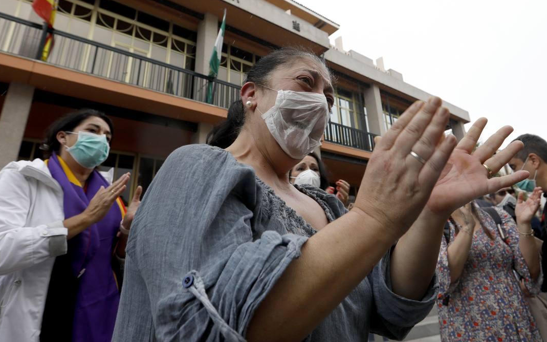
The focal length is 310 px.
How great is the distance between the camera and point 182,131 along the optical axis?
8790mm

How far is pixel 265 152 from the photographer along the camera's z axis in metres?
1.27

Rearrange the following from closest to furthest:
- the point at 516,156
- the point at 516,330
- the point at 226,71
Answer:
the point at 516,330 → the point at 516,156 → the point at 226,71

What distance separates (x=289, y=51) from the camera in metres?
1.44

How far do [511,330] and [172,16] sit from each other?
10.4 meters

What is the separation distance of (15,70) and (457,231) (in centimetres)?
803

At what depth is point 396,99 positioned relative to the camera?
48.8ft

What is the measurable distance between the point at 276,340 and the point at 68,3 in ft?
34.6

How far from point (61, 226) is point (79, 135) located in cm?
87

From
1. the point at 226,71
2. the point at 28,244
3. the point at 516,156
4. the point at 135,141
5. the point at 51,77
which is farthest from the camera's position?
the point at 226,71

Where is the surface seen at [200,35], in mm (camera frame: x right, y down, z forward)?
(-2283, -4214, 9399)

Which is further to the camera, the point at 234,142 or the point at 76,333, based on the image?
the point at 76,333

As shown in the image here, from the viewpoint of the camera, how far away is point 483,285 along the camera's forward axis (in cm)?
239

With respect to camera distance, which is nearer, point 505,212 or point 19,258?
point 19,258

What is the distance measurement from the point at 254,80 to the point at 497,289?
2369 millimetres

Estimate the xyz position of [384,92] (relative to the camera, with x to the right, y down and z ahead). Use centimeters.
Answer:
(511, -363, 1425)

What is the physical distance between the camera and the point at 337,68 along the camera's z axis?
12.2 meters

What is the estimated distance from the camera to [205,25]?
9317 mm

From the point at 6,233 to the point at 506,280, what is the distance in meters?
3.22

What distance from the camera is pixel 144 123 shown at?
8.18 metres

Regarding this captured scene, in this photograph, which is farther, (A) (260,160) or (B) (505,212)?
(B) (505,212)

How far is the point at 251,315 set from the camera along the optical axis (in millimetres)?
542

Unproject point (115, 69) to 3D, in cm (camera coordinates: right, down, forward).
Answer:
(-424, -272, 808)
